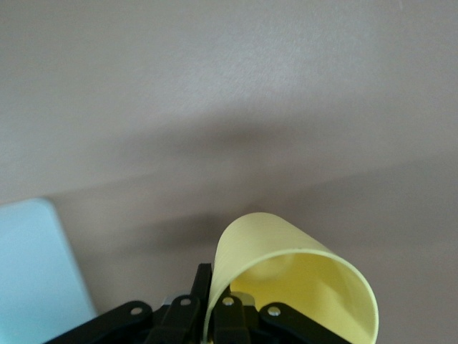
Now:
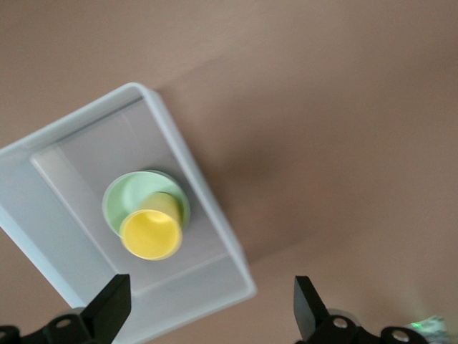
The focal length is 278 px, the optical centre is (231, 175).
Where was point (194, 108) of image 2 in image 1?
[104, 241]
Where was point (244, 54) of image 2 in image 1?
[199, 182]
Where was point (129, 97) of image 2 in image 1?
out of view
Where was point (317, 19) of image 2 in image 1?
[331, 158]
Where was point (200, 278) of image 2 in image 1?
out of view
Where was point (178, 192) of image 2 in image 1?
out of view
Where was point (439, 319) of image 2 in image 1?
out of view
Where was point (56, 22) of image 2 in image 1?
out of view
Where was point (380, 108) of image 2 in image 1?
[403, 308]
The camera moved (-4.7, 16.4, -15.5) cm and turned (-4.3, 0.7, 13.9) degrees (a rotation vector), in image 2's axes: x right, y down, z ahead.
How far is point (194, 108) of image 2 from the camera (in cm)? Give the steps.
Match in image 1: (104, 241)
Lens distortion: small
Corrected for the turn = (104, 241) rotated by (4.3, -0.7, -13.9) degrees = (119, 248)
Parallax in y = 248 − 108 = 140 px
Pixels from centre = 248 − 175 = 73 px
Depth = (focal length × move down − pixels from centre × move ahead) ÷ parallax = (278 × 16.4 − 73 × (-15.5)) ÷ 140 = (4559.2 − (-1131.5)) ÷ 140 = 5690.7 ÷ 140 = 40.6 cm
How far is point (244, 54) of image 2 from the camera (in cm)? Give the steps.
Match in image 1: (199, 182)
Lens distortion: small
Corrected for the turn = (199, 182) rotated by (4.3, -0.7, -13.9) degrees = (196, 169)
Parallax in y = 169 − 54 = 115 px
Pixels from centre = 169 − 175 = -6 px
Depth = (focal length × move down − pixels from centre × move ahead) ÷ parallax = (278 × 16.4 − (-6) × (-15.5)) ÷ 115 = (4559.2 − 93) ÷ 115 = 4466.2 ÷ 115 = 38.8 cm
